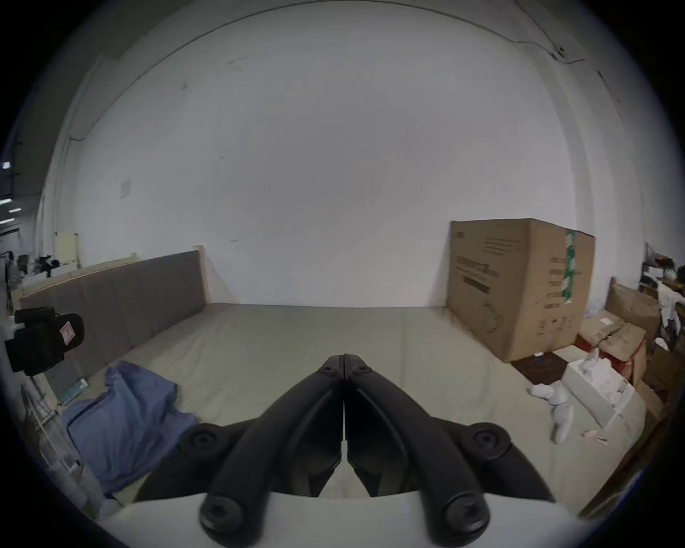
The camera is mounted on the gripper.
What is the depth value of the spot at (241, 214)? 41.7 inches
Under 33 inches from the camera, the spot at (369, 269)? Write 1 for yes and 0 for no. 0
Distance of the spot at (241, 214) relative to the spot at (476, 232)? 48.4 inches
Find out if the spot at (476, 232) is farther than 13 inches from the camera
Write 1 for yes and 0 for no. 1
